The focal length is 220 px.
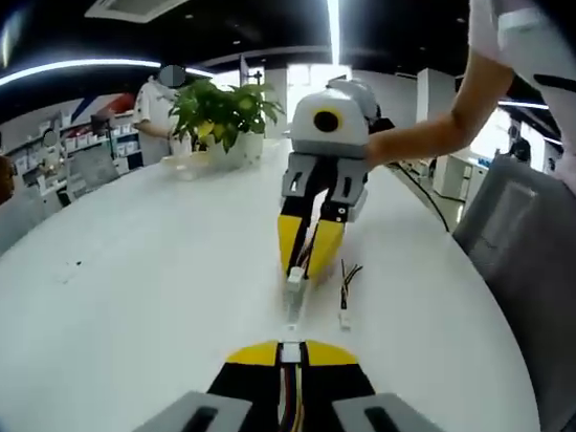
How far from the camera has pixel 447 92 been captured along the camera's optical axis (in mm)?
3227

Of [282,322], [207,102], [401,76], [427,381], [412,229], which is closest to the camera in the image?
[427,381]

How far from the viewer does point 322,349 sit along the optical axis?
0.091m

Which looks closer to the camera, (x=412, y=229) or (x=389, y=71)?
(x=412, y=229)

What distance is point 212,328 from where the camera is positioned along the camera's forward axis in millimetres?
163

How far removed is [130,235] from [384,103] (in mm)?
5486

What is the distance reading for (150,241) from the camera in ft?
0.985

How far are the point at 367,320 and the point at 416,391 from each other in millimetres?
80

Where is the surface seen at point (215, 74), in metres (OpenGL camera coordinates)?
(-1.938, 3.787, -4.797)

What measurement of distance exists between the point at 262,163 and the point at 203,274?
0.648 m

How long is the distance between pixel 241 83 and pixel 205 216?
1806mm

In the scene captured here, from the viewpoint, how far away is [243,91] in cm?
60.4

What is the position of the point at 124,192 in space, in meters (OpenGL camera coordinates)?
(-0.566, 0.097, -0.610)

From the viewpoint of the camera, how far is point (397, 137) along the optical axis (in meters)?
0.281

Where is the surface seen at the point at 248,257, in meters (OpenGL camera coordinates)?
(-0.048, -0.050, -0.262)

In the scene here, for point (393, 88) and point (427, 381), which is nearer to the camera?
point (427, 381)

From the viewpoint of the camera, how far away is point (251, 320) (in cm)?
17.4

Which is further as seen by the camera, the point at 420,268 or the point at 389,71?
the point at 389,71

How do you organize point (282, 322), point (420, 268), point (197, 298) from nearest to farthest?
point (282, 322)
point (197, 298)
point (420, 268)

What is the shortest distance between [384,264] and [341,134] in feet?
0.514

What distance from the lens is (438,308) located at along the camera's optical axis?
0.550ft

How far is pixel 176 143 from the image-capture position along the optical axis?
71.3 centimetres

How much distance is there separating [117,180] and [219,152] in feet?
2.108
